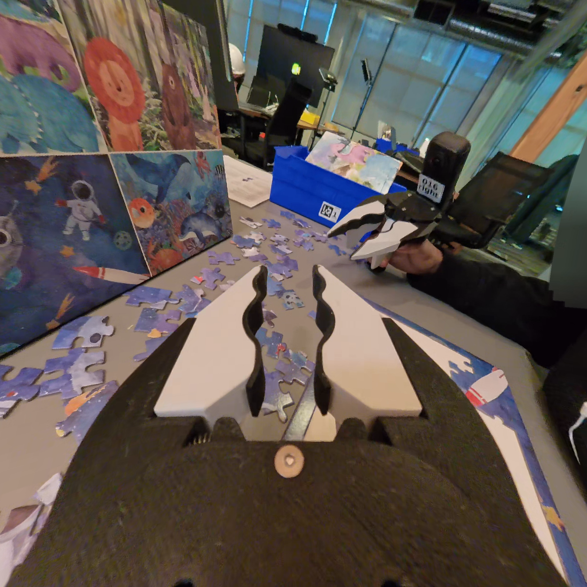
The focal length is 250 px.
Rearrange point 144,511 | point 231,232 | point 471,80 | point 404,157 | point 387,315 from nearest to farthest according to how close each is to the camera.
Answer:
point 144,511 < point 387,315 < point 231,232 < point 404,157 < point 471,80

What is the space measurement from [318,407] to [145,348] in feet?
0.477

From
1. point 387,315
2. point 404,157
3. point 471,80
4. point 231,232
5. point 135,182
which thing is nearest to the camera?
point 135,182

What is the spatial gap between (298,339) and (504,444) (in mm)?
213

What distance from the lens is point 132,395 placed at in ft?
0.219

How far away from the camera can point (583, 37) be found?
10.889 feet

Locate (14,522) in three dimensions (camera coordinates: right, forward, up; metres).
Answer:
(-0.125, 0.111, -0.103)

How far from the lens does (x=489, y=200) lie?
1.942 meters

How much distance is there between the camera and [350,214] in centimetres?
32.7

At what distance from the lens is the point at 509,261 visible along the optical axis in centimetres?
366.6

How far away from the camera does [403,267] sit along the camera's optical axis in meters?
0.405

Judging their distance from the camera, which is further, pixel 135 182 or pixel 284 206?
pixel 284 206

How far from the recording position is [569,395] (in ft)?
0.888

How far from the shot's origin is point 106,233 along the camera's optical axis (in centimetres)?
20.3

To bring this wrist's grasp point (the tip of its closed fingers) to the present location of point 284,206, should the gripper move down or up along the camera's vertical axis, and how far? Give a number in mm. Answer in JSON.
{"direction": "up", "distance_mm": 174}

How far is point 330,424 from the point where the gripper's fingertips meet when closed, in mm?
126

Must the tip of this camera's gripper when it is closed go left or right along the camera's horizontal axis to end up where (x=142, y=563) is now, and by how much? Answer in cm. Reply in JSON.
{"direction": "left", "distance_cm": 2.4}

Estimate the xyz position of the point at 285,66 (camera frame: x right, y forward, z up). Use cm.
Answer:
(-15.1, 478.4, 441.0)

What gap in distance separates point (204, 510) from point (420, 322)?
1.183 feet

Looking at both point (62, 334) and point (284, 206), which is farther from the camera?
point (284, 206)

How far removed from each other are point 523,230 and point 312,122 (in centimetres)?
397.8

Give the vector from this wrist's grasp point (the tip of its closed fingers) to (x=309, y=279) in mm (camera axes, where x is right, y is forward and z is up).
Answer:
(23, 193, 6)

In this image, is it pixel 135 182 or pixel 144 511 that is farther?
pixel 135 182

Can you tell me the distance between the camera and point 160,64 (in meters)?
0.221

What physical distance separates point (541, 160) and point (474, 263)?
6.179 m

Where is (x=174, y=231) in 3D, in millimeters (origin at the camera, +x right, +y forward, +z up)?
(-129, 268, 68)

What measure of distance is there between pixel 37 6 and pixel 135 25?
72mm
